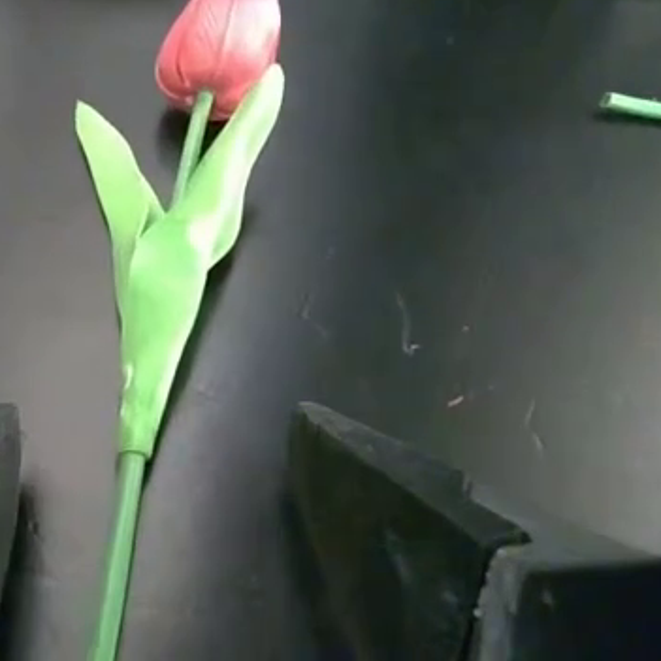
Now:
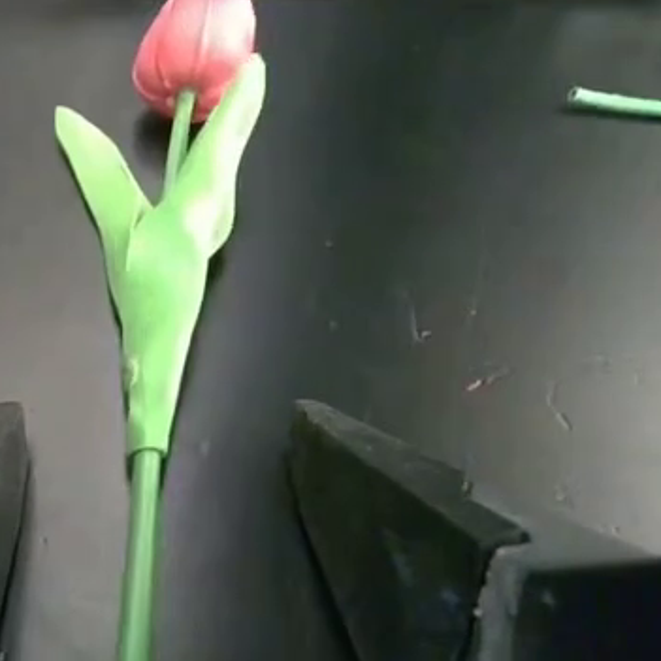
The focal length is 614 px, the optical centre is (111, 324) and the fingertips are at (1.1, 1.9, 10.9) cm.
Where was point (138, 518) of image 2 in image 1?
[119, 519]
